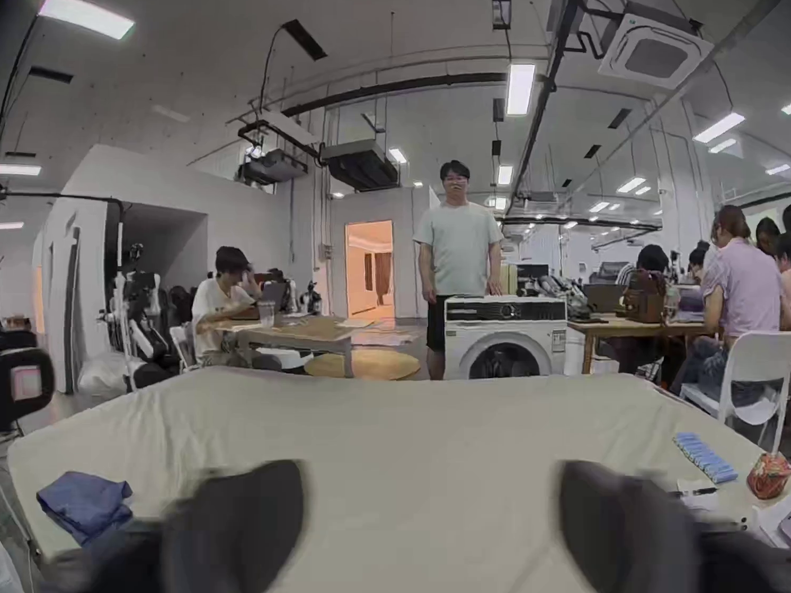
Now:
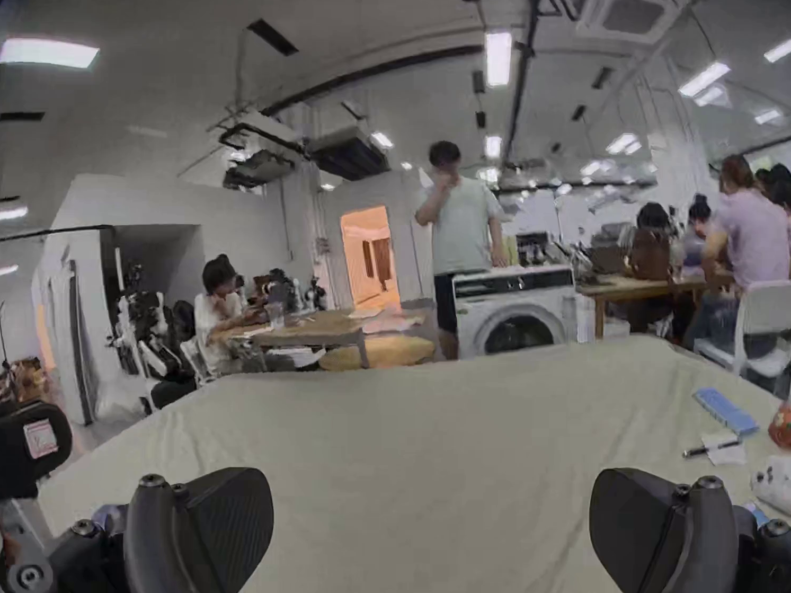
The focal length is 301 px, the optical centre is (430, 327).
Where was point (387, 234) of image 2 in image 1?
[390, 249]
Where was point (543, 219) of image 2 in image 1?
[546, 252]
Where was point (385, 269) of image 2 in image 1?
[384, 283]
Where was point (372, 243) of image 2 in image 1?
[374, 256]
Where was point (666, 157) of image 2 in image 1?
[673, 202]
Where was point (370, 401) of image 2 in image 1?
[347, 411]
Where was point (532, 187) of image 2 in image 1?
[539, 220]
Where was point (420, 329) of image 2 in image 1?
[410, 346]
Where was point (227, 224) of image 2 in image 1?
[233, 218]
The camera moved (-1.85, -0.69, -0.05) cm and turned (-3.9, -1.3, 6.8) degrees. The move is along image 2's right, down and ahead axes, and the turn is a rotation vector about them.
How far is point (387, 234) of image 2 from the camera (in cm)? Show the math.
In image 1: (390, 249)
Lens distortion: small
Corrected for the turn = (390, 249) rotated by (3.9, 1.3, -6.8) degrees = (386, 232)
Parallax in y = 232 - 234 = -2 px, too small to triangulate
Estimated depth ~ 630.5 cm
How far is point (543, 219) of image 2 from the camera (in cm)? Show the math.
In image 1: (546, 252)
Lens distortion: too large to triangulate
Estimated depth ~ 726.3 cm
